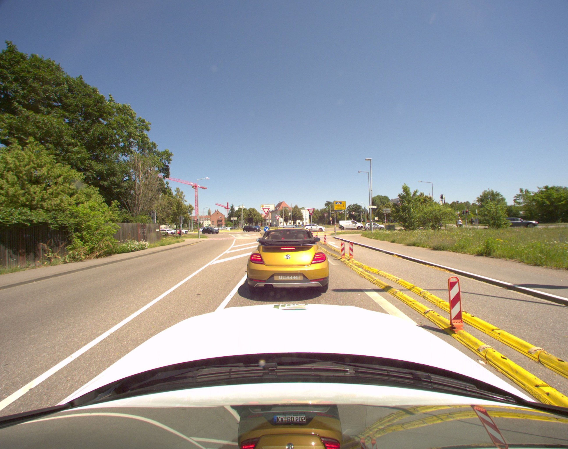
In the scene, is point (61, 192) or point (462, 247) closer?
point (462, 247)

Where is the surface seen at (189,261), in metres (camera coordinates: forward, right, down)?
(10.12, -4.69, 1.78)

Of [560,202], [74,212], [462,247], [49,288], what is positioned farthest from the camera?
[560,202]

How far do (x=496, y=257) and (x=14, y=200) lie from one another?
2181cm

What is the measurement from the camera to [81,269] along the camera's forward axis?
8.74 meters

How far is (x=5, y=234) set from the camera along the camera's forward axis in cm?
836

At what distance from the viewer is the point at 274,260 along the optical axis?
4285 millimetres

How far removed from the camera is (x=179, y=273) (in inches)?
279

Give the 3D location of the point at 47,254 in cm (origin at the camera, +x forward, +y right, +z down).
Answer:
(979, -1107, 142)

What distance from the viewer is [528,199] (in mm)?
47506

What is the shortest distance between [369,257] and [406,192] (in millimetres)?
18908

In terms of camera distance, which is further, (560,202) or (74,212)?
(560,202)

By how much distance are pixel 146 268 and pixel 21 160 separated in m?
9.54

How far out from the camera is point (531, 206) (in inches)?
1906

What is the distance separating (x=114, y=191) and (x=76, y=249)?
13.0 meters

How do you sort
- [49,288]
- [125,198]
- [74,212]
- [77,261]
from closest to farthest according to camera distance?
1. [49,288]
2. [77,261]
3. [74,212]
4. [125,198]

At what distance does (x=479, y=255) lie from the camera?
8.25 meters

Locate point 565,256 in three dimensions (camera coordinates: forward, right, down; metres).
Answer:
(6.46, 8.42, 1.00)

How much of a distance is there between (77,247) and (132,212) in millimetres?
8639

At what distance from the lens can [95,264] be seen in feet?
31.9

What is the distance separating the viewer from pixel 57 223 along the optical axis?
10211 millimetres

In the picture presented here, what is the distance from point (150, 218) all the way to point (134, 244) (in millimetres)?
2920

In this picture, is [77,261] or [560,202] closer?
[77,261]
